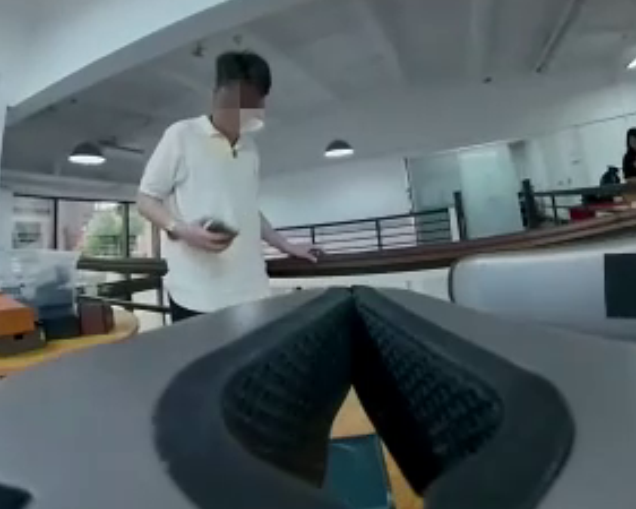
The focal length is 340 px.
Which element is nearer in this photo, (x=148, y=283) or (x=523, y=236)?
(x=523, y=236)

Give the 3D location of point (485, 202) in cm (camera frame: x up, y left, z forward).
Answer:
(87.4, -330.1, 630.8)

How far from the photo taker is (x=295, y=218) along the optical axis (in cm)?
703.1

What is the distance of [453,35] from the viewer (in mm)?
4029

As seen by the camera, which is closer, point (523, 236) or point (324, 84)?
point (523, 236)

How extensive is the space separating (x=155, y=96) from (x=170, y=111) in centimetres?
68.1

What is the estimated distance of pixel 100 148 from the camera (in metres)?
4.644

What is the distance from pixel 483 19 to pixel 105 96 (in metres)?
6.052

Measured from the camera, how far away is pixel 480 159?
20.149ft

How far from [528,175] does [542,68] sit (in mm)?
2153

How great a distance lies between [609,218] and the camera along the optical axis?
0.956 m

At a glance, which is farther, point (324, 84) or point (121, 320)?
point (324, 84)

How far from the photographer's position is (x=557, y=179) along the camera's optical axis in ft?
19.079

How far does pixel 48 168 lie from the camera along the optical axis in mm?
4742

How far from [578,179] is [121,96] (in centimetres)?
861.8

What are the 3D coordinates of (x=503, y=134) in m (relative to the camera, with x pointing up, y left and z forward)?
(2.108, -3.585, 5.704)

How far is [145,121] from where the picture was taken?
5.837 m
